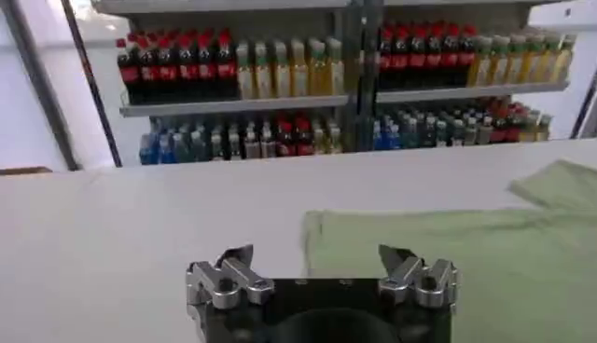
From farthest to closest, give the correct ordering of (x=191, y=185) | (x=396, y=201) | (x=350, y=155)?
(x=350, y=155), (x=191, y=185), (x=396, y=201)

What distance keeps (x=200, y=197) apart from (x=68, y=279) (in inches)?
7.30

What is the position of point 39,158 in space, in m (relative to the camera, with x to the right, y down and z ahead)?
(-1.560, -0.100, 1.832)

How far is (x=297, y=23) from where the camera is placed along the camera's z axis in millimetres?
1389

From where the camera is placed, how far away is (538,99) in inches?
79.71

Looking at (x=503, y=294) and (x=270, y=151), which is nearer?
(x=503, y=294)

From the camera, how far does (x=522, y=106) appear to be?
4.788ft

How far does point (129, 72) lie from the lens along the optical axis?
1126 mm

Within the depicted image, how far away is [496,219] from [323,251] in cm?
23.7

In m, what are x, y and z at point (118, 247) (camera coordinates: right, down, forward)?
(-0.219, 0.087, 0.369)

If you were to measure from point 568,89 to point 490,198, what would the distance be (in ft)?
7.476

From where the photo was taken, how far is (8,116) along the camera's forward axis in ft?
5.600

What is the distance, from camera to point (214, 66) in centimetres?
116.1

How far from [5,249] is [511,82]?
1.666 metres

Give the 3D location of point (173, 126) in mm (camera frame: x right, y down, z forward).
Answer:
(-578, -227, 1414)

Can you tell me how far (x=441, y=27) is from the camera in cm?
131.7

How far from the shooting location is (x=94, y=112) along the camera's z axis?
1.750 m

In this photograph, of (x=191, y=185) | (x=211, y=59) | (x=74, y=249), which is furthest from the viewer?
(x=211, y=59)

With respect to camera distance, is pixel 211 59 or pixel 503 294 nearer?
pixel 503 294

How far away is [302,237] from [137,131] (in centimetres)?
156.7

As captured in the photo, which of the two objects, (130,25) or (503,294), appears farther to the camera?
(130,25)

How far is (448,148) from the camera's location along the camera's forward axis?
1.979 feet

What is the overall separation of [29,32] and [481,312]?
85.20 inches
